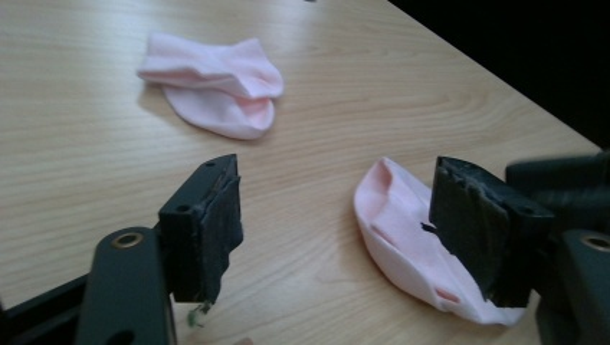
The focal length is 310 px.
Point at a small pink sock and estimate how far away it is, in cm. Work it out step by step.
Location: (422, 269)
Edges: (365, 177), (477, 322)
Size in the image = √((477 - 365)² + (322 - 177)²) = 183 px
True size ≈ 9.4 cm
Distance = focal length × true size / size in the image = 310 × 9.4 / 183 = 15.9 cm
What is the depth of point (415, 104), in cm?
32.0
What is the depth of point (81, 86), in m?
0.183
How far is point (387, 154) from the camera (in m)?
0.239
